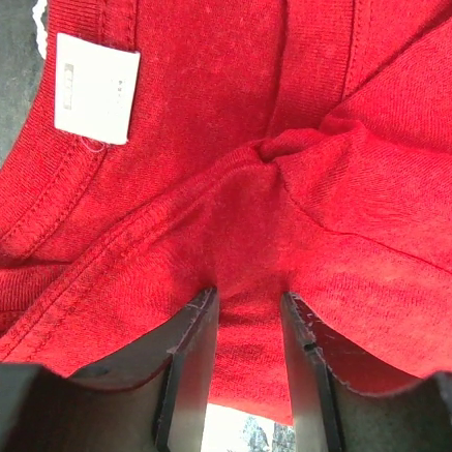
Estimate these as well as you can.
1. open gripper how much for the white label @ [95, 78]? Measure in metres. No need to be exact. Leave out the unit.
0.02
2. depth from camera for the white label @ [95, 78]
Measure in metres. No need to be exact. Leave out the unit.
0.11
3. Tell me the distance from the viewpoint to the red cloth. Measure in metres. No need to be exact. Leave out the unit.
0.12
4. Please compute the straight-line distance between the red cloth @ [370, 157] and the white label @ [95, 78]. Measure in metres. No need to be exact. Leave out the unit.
0.08
